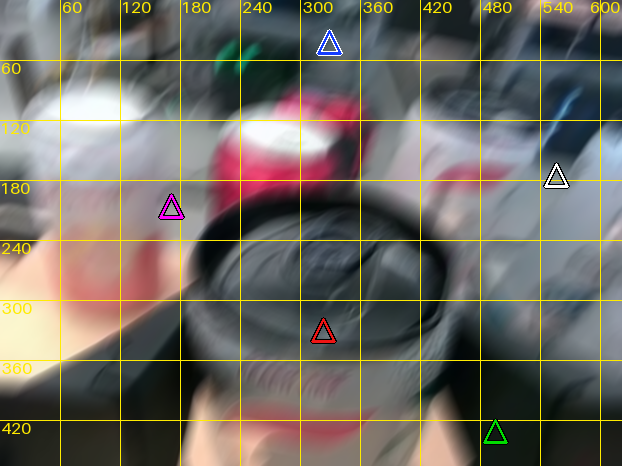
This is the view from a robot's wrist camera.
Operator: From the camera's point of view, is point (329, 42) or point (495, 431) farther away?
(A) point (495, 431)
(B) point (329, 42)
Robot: (B)
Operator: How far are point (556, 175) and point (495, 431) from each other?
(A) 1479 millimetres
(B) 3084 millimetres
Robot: (B)
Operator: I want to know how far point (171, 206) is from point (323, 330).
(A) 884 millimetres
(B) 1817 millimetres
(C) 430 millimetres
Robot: (B)
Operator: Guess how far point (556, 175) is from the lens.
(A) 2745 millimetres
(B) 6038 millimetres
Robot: (A)
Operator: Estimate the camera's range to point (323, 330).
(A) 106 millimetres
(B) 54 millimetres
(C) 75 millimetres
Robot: (C)
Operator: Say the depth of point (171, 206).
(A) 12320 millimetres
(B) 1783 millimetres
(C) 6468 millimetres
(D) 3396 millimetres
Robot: (B)
